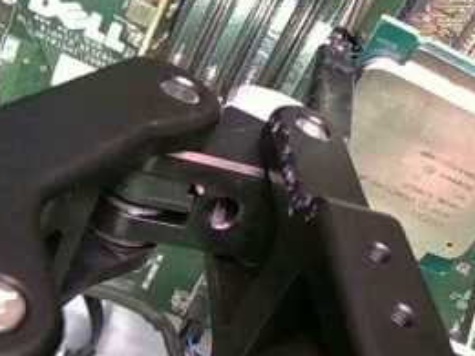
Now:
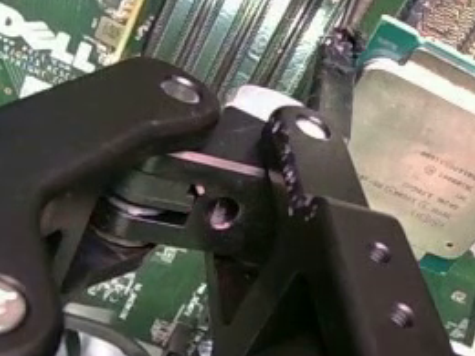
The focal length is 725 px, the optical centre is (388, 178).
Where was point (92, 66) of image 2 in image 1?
[121, 46]
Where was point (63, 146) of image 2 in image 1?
on the gripper
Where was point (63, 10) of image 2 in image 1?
out of view
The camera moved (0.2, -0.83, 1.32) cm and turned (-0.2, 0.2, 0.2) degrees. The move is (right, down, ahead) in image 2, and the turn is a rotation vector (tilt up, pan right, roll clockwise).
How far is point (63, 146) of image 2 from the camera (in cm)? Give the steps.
Same point in image 1: it moves with the camera, so can't triangulate
Depth by eye ≈ 8.2 cm
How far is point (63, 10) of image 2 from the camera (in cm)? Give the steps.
Same point in image 1: out of view, so can't triangulate
Depth by eye ≈ 17.7 cm
